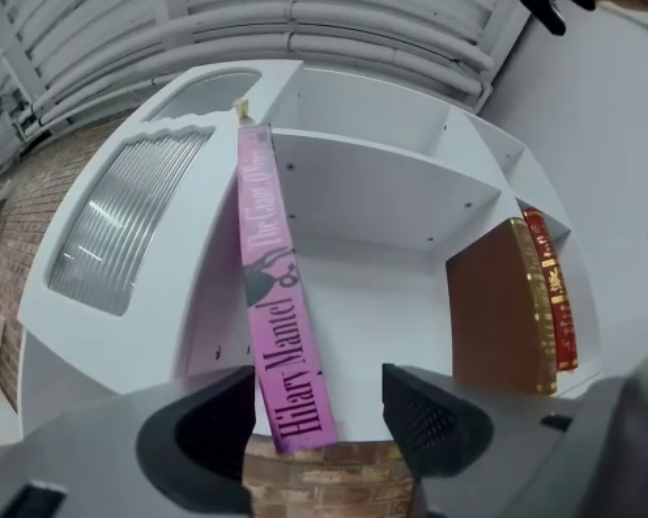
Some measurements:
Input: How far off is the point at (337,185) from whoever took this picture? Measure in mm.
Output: 318mm.
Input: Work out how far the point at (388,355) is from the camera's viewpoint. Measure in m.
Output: 0.370m.
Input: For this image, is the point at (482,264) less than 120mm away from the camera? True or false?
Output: False.
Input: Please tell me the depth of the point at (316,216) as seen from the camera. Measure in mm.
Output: 397mm.
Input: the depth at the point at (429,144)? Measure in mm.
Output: 509mm.
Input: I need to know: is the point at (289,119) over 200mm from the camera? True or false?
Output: True.
